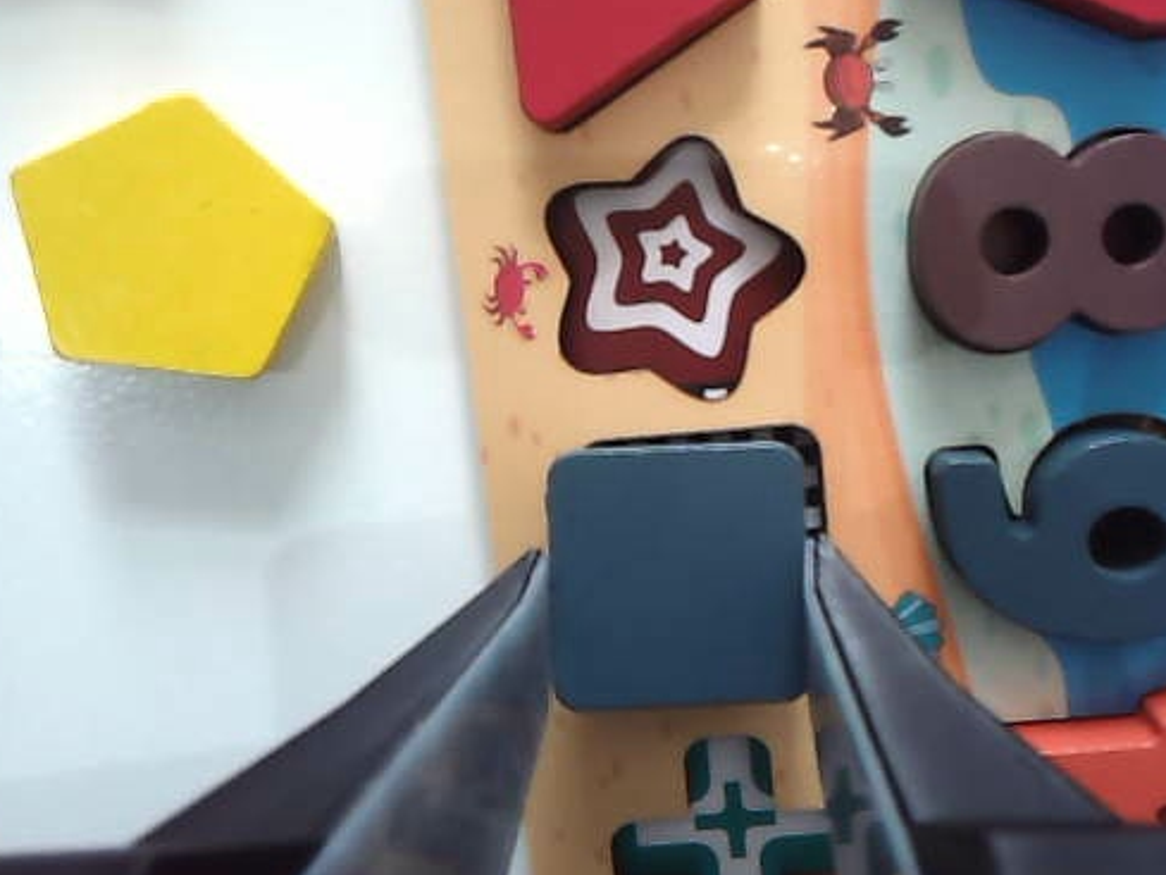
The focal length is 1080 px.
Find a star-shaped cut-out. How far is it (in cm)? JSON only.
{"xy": [683, 323], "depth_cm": 14.9}
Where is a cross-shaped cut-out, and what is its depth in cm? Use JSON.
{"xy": [745, 852], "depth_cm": 15.6}
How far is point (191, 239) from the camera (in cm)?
13.2
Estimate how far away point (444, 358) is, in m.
0.149
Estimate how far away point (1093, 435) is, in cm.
14.3
